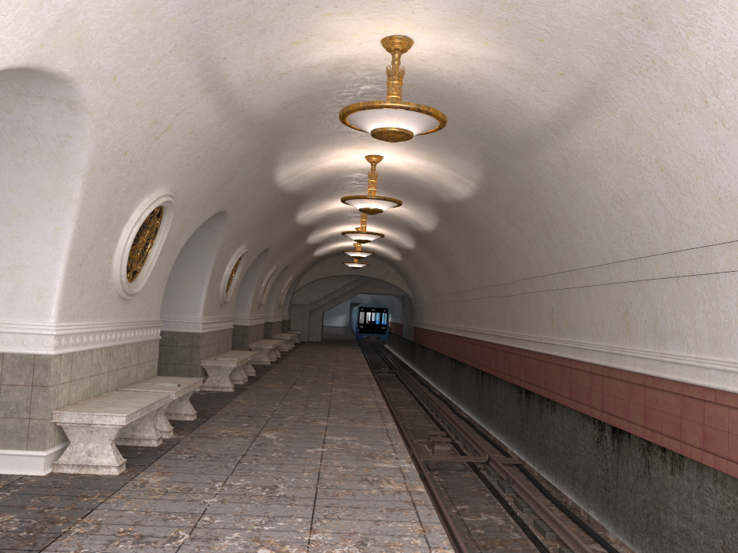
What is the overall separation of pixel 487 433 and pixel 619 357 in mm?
7473

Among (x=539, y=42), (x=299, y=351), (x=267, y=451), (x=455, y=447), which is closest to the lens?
(x=539, y=42)

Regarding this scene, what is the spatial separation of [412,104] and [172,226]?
3781 mm

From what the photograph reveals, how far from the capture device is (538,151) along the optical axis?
799cm

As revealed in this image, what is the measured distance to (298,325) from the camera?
31915mm

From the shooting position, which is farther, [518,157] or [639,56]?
[518,157]

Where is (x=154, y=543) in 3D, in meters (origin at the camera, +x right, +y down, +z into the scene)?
(-1.29, 1.61, 4.23)

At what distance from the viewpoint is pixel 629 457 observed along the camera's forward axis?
7.85m

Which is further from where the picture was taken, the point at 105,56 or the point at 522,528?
the point at 522,528

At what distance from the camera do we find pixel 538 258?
34.9 ft

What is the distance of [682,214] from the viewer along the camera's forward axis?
19.9 feet

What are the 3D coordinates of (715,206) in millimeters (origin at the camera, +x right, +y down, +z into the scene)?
(2778, -563, 5522)

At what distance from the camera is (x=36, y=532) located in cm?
432

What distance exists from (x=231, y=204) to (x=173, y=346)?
2.90 metres

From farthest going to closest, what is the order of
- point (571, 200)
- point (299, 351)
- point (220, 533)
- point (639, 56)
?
1. point (299, 351)
2. point (571, 200)
3. point (639, 56)
4. point (220, 533)

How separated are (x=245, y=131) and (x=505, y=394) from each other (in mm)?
8247

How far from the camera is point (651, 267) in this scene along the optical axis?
22.9 feet

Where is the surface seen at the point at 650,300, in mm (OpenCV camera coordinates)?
(2910, 247, 7141)

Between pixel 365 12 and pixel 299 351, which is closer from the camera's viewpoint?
pixel 365 12

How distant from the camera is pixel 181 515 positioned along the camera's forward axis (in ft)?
15.7

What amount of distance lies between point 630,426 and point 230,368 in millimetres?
6694

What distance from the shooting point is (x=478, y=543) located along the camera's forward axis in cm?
807

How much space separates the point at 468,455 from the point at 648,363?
6.02 m
